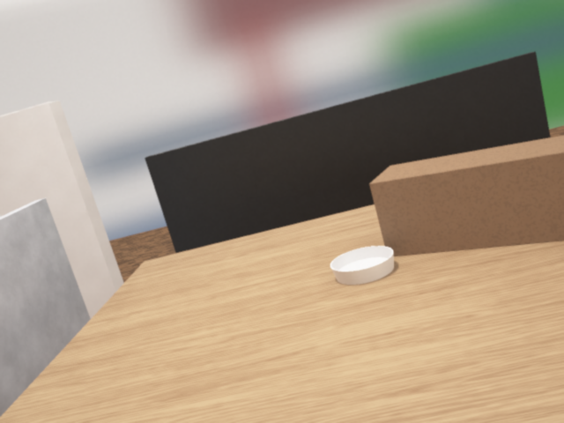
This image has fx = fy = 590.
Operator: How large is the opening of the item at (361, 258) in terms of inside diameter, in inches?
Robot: 2.8
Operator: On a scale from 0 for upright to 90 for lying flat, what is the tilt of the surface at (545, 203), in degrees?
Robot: 0
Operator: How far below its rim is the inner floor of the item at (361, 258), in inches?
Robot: 0.5
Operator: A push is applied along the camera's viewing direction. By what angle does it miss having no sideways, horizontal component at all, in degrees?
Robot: 78
